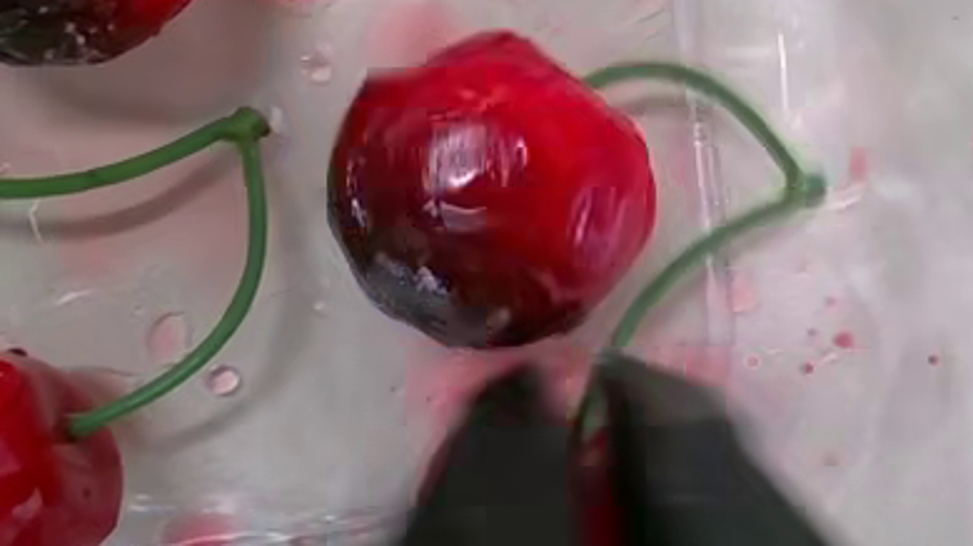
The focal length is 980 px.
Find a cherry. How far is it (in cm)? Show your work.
Position in the image: (492, 190)
Endpoints: (358, 98), (607, 293)
Apparent span = √((607 − 358)² + (293 − 98)²) = 316 px
Real span ≈ 3.0 cm
Depth = focal length × real span / apparent span = 980 × 3.0 / 316 = 9.3 cm
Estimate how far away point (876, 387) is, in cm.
12.0
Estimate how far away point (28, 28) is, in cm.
9.0
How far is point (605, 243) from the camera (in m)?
0.093
